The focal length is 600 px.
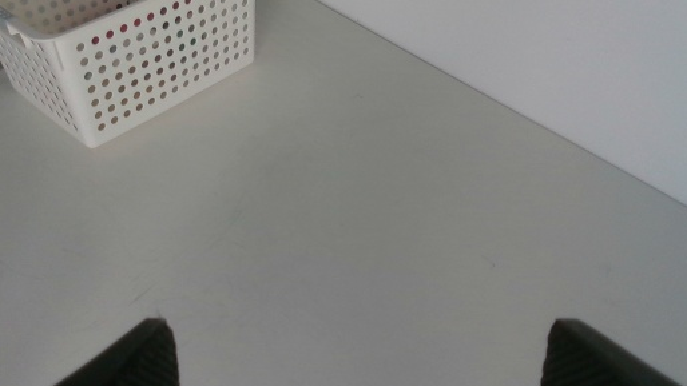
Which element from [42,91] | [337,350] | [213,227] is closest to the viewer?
[337,350]

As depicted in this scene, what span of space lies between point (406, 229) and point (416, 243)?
19 mm

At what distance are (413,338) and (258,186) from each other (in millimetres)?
220

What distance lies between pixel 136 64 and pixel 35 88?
116 millimetres

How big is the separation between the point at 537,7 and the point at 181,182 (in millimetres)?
403

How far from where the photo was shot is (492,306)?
525 mm

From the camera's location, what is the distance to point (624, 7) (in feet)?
1.859

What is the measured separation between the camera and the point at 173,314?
1.609 ft

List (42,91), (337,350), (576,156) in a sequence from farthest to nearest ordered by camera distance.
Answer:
(576,156) → (42,91) → (337,350)

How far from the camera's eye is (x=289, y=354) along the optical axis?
0.473m

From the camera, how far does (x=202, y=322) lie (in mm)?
488

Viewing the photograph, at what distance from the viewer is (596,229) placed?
596 mm

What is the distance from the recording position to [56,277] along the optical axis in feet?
1.667

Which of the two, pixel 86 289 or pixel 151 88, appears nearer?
pixel 86 289

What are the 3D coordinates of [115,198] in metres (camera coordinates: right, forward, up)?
(-0.220, 0.578, -0.005)

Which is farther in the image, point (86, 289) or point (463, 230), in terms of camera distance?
point (463, 230)

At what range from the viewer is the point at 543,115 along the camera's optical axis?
0.692m

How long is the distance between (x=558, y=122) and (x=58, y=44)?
0.513 meters

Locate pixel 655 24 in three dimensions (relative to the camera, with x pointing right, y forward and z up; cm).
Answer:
(27.9, 55.5, 15.1)

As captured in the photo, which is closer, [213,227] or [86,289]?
[86,289]

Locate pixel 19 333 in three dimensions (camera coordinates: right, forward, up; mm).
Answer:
(-255, 468, -110)

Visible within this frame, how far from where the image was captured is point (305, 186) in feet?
2.005

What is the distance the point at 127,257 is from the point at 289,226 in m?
0.148
